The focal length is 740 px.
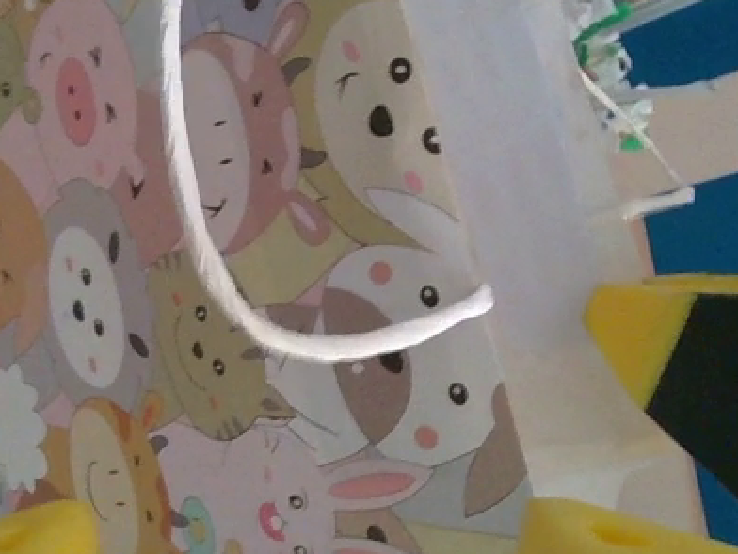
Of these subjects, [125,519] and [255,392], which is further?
[125,519]

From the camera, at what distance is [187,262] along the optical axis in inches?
7.63

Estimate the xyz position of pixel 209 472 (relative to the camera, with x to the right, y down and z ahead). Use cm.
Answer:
(-4.4, 5.4, 20.2)

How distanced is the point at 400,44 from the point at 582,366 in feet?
0.391

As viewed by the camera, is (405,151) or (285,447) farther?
(285,447)

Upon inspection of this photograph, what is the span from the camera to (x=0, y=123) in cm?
23.7

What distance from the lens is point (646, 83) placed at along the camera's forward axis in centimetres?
88.6

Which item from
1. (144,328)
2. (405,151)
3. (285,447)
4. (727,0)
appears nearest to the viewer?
(405,151)

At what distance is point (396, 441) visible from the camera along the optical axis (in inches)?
6.63

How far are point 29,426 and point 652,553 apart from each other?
0.226 metres

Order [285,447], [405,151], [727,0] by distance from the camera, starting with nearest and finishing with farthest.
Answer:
1. [405,151]
2. [285,447]
3. [727,0]

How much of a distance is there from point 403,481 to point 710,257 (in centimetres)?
74.3

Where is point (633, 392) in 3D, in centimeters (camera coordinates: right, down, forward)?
(7.4, 3.2, 21.6)

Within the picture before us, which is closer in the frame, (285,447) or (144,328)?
(285,447)

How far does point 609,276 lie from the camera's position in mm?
244

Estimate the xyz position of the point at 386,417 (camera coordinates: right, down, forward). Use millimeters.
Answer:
(4, 31, 169)

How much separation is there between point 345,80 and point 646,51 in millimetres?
831

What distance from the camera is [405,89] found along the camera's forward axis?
15.4cm

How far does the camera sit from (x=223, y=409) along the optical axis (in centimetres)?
19.5

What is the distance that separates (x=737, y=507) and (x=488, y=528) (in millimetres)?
717

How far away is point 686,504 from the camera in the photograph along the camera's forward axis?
79.4cm

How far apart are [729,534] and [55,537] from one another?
0.823m

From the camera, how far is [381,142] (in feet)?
0.520
